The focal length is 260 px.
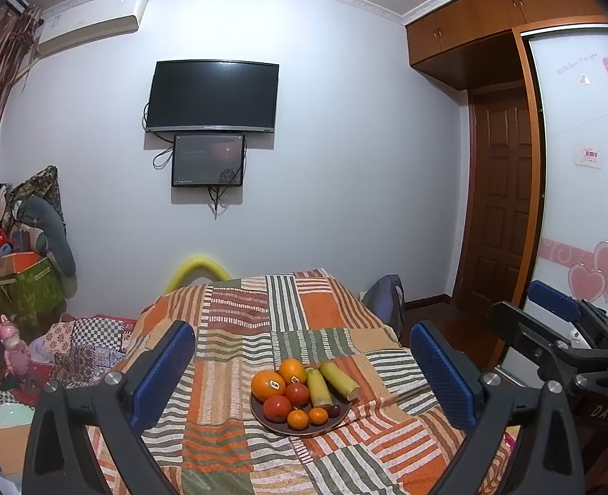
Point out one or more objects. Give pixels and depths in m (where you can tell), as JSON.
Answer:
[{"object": "TV", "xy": [214, 97], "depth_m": 1.192}, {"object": "striped patchwork cloth", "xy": [261, 314], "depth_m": 0.739}, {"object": "brown door", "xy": [502, 212], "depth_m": 1.604}, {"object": "dark round plate", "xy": [261, 416], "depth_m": 0.392}, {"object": "green box", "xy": [23, 289]}, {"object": "dark plum", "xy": [334, 410], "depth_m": 0.396}]

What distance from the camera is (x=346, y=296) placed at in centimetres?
89.2

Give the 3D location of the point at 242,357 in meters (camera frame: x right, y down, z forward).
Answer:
(-0.144, 0.257, 0.561)

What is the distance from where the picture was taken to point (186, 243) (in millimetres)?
1396

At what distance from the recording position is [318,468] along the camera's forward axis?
0.28m

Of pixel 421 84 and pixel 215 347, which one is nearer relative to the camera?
pixel 215 347

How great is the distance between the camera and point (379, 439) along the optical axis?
1.087 feet

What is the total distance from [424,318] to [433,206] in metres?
0.93

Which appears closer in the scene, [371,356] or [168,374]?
[168,374]

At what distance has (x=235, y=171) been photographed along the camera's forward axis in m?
1.32

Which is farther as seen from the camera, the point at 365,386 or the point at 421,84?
the point at 421,84

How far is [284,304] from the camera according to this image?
2.608 ft

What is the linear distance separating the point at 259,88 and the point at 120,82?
87.2cm

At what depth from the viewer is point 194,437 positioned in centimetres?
32.2

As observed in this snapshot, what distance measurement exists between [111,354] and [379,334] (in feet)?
2.93

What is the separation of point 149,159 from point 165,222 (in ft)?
1.23

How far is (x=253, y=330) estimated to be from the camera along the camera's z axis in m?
0.67

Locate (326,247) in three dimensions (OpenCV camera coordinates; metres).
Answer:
(0.149, -0.003, 1.696)
